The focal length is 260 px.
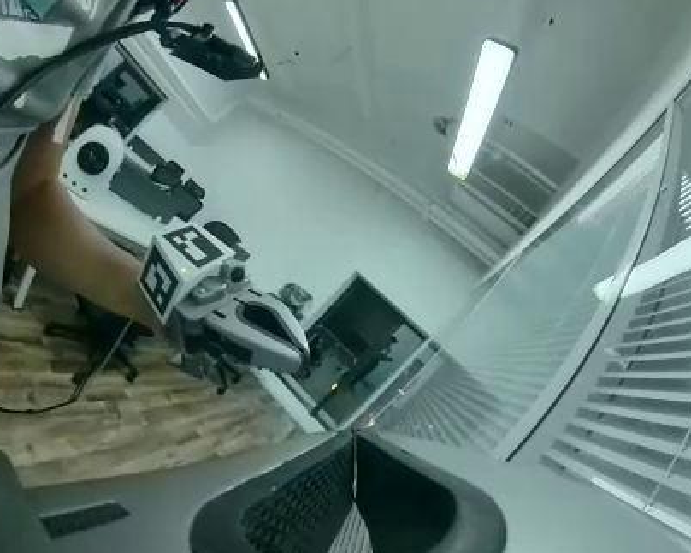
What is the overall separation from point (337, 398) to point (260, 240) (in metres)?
2.45

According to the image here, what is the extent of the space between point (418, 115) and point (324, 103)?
1.71 metres

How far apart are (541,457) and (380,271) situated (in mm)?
3107

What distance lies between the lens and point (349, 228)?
3.50m

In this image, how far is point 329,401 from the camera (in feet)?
10.46

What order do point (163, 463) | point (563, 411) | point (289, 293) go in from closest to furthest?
1. point (563, 411)
2. point (163, 463)
3. point (289, 293)

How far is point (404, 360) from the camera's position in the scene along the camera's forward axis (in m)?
3.12

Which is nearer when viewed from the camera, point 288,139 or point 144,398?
point 144,398

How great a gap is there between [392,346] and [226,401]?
2.05 metres

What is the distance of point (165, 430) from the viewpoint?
1.33 metres

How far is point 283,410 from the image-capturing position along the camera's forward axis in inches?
111.86

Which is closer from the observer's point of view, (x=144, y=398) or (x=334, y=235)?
(x=144, y=398)

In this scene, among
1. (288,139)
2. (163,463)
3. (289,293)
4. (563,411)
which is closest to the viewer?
(563,411)

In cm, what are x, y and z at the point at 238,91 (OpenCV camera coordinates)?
(-204.1, -356.3, 430.7)

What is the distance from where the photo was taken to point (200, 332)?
22.1 cm

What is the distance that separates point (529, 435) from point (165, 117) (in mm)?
6032

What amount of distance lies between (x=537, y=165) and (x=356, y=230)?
2.29 m

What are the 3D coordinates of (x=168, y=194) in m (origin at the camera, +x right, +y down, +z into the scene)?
(-1.520, -0.736, 1.983)

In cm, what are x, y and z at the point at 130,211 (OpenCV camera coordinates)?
(-168.5, -55.0, 171.6)

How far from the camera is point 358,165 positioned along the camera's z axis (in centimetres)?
341.9

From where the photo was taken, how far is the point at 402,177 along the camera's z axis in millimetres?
3459

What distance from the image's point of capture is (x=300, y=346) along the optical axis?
9.27 inches

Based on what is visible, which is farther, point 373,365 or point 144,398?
point 373,365
